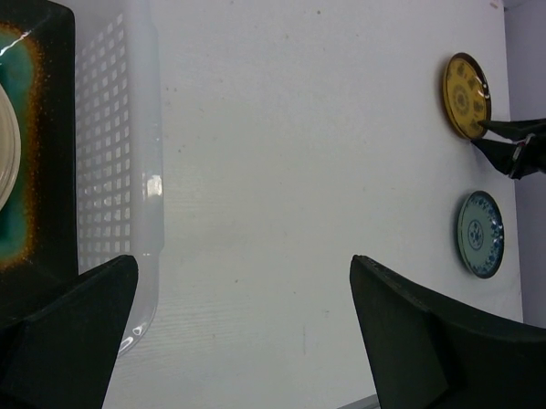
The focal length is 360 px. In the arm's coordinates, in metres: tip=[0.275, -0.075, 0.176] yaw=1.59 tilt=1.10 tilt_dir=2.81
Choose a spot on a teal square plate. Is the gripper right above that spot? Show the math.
Teal square plate: at (23, 38)
Where the gripper would land: (132, 263)
Gap right in the image: about -0.087 m
Gap up in the image: about 0.147 m
Image right, in the arm's axes = (cos(yaw), sin(yaw)) = (cos(1.59), sin(1.59)) = (-0.019, 1.000)
Image up, in the arm's axes = (-sin(yaw), cos(yaw)) = (-1.000, -0.019)
Move = gap right * image right + gap up * image up = -0.087 * (-0.019, 1.000) + 0.147 * (-1.000, -0.019) = (-0.145, -0.090) m
New position = tip + move = (0.275, -0.075) + (-0.145, -0.090) = (0.130, -0.165) m
Length of the move = sqrt((-0.145)^2 + (-0.090)^2) = 0.171 m
Lined up (within 0.02 m)? 0.171 >= 0.02, so no
